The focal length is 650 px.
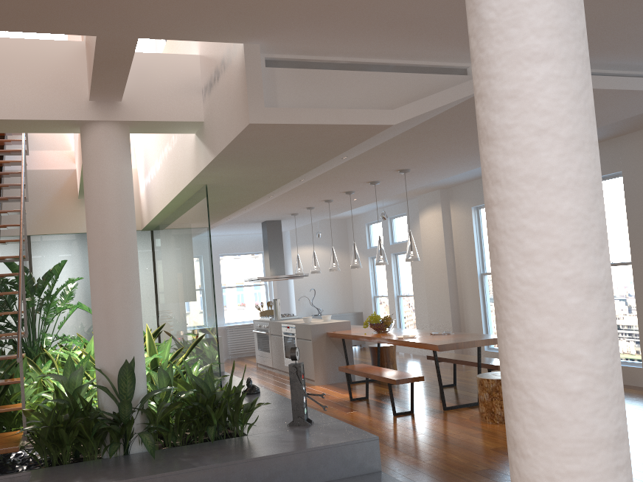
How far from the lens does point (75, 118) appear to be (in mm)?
4266

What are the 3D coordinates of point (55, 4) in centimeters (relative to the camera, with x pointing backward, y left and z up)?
(-289, 118, 105)

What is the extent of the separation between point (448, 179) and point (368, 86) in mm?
5600

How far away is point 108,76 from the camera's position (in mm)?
3869

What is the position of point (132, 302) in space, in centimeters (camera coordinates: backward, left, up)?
(-433, 127, -41)

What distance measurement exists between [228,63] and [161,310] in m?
5.04

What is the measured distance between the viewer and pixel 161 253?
799 centimetres

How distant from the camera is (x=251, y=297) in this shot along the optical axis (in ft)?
45.1

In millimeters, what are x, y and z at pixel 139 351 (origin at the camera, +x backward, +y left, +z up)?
(-4344, 1221, -746)

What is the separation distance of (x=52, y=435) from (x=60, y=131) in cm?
205

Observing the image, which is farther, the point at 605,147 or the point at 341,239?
the point at 341,239

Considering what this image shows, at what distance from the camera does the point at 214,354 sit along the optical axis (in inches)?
213

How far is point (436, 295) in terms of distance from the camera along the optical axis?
10.6 metres

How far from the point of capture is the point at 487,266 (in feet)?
31.8

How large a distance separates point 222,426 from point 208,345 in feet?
4.08

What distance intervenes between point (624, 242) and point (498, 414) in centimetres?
278

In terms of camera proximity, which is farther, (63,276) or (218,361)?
(63,276)

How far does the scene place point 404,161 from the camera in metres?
6.59

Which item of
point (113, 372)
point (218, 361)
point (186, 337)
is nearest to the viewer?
point (113, 372)

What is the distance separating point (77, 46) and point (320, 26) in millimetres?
1854

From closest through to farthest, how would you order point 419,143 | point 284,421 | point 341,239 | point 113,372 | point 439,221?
1. point 113,372
2. point 284,421
3. point 419,143
4. point 439,221
5. point 341,239

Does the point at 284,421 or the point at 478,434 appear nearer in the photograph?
the point at 284,421

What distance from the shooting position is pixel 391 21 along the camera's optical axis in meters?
3.43
